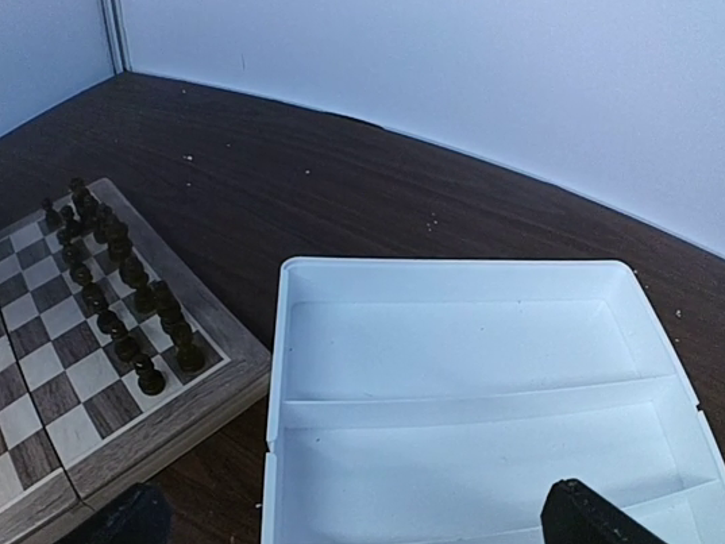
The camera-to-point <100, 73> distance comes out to 0.699 metres.
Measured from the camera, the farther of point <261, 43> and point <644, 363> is point <261, 43>.
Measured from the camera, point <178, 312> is 0.270 metres away.
